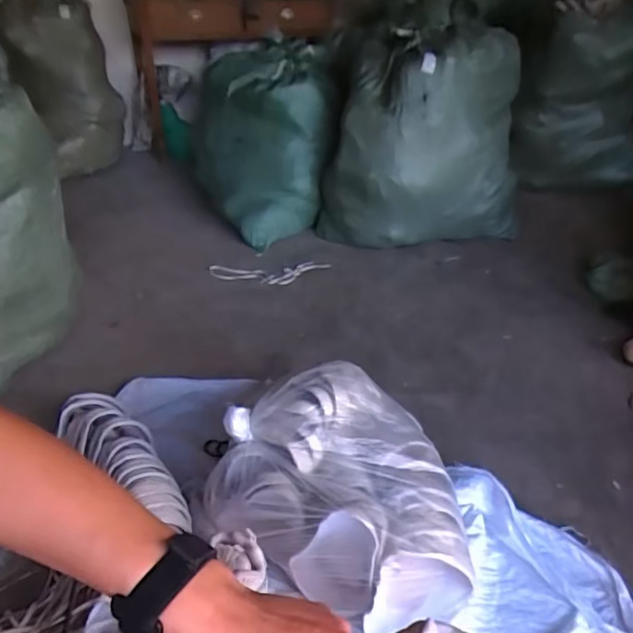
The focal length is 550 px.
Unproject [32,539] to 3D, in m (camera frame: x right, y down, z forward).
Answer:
(-0.170, 0.134, 0.330)

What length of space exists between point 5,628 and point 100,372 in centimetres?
71.5

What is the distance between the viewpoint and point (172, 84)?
2.05m

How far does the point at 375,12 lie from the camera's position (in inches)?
58.41

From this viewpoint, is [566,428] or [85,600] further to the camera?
[566,428]

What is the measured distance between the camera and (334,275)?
1740 millimetres

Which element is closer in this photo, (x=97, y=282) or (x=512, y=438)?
(x=512, y=438)

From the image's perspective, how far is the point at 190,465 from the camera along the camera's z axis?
1.16 meters

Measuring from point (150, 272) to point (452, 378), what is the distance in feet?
3.39

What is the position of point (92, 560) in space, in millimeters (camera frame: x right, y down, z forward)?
(-133, 145, 326)

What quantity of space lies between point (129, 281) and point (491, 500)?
1143 mm

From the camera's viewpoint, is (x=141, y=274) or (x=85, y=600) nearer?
(x=85, y=600)

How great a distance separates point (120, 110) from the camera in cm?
217.9

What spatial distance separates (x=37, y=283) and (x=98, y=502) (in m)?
1.05

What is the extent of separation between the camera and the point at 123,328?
5.020ft

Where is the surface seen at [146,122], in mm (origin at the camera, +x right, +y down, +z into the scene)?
(-681, -777, 2208)

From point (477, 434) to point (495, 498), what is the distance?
22.3 centimetres

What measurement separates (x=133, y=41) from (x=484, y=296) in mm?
1574

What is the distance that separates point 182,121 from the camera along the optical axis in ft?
6.97

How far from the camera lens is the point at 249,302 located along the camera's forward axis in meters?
1.63

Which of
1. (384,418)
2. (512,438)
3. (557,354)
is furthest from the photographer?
(557,354)

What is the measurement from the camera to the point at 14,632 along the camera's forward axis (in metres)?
0.84

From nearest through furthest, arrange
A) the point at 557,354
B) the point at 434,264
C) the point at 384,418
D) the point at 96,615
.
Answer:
the point at 96,615 → the point at 384,418 → the point at 557,354 → the point at 434,264
